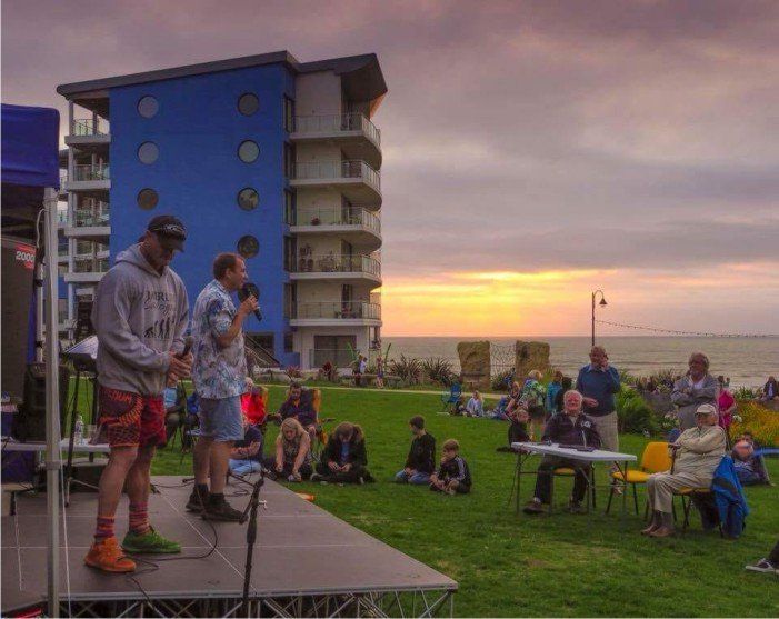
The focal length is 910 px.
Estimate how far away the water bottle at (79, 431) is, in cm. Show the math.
Edges: (79, 414), (77, 444)
Real size ~ 27.4 cm
Size in pixels = sqrt((79 - 77)**2 + (444 - 414)**2) = 30 px
Distance from the camera = focal length * real size / size in pixels = 910 * 27.4 / 30 = 831.1 cm
